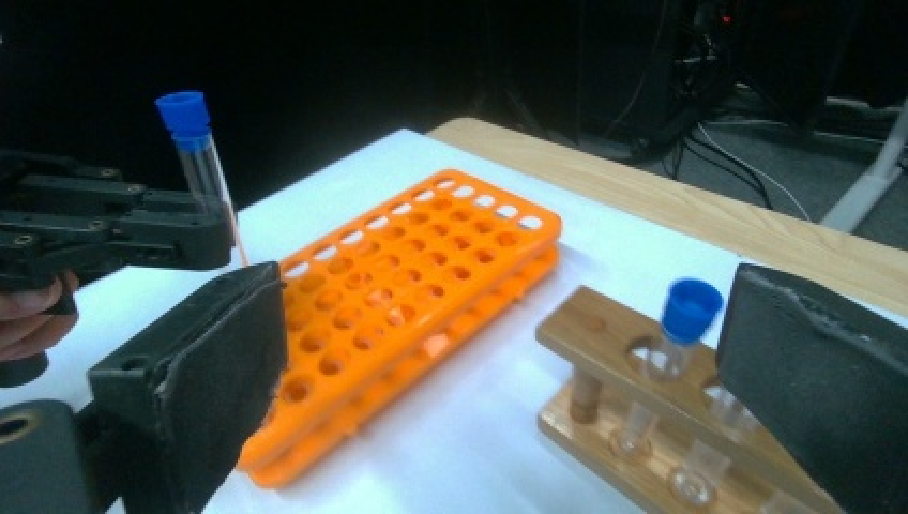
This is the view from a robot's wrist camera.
Input: Would cropping away the right half of the photo leave the part of the wooden test-tube rack at pixel <594, 330> in it?
Output: No
Input: Splitting the image down the middle and listing items per half, on which half's list, right or left, does the blue cap at pixel <694, 303> not appear?
Output: Left
